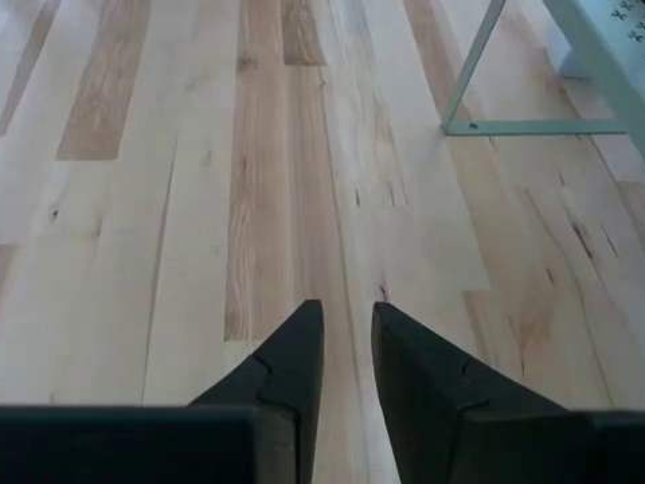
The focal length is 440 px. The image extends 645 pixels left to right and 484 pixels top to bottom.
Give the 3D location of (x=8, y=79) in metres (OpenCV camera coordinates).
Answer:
(-0.265, -0.137, 0.359)

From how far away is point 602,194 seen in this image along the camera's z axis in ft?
1.144

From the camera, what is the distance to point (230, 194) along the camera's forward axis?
0.316 metres

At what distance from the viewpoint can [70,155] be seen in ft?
1.056

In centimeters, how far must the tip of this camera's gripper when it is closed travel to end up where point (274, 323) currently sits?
16.6

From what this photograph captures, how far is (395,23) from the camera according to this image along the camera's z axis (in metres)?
0.449

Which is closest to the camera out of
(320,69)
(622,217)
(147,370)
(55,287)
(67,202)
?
(147,370)

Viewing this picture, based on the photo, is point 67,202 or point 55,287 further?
point 67,202

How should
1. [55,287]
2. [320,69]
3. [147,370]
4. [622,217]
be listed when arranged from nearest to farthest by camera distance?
[147,370] < [55,287] < [622,217] < [320,69]

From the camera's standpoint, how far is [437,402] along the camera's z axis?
0.065 metres

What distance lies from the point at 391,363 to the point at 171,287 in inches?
8.55

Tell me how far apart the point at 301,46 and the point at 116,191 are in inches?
8.85

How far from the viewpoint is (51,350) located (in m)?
0.246

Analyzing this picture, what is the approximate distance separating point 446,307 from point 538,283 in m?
0.069

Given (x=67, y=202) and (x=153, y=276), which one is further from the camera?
(x=67, y=202)

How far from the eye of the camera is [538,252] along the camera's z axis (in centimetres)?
31.4

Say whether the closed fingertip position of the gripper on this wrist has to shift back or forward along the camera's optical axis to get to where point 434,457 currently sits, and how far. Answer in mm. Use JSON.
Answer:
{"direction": "back", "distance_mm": 42}

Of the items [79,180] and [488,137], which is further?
[488,137]

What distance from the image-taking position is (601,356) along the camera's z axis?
0.276 m

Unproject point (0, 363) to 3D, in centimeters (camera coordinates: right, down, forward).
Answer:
(-18.2, 6.9, 23.9)

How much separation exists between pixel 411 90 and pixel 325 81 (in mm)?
77

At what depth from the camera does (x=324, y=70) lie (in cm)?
39.9

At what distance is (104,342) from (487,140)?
324mm

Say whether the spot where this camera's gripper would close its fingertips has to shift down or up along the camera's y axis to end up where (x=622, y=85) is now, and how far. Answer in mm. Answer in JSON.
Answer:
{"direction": "up", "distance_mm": 81}

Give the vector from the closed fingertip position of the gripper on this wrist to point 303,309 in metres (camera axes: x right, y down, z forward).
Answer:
(-0.011, -0.004, -0.010)

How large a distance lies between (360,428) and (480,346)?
0.299 ft

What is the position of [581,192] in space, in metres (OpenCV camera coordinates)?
(0.202, -0.038, 0.347)
